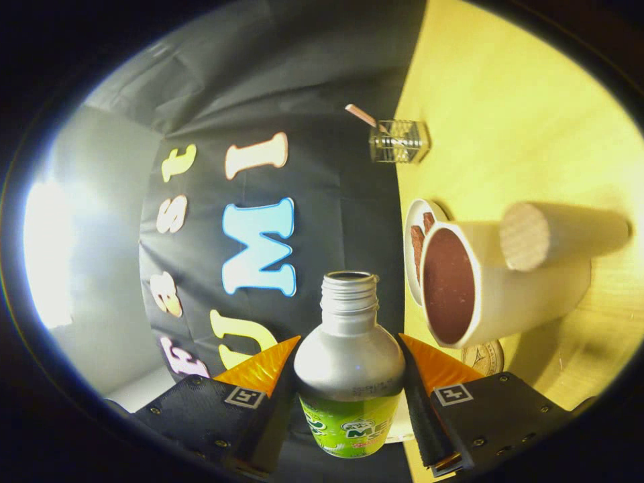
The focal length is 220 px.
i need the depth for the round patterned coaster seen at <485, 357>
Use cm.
13.6

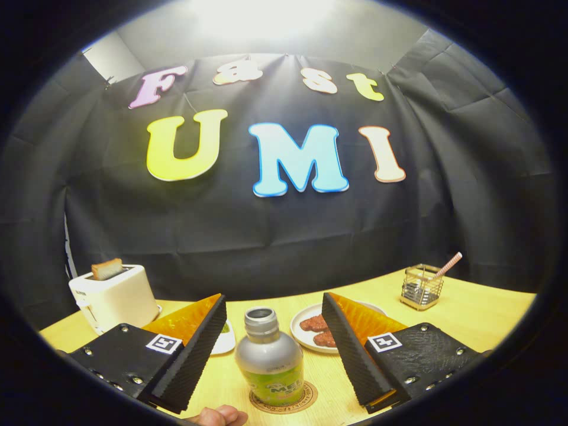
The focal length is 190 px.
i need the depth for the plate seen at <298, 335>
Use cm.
28.7

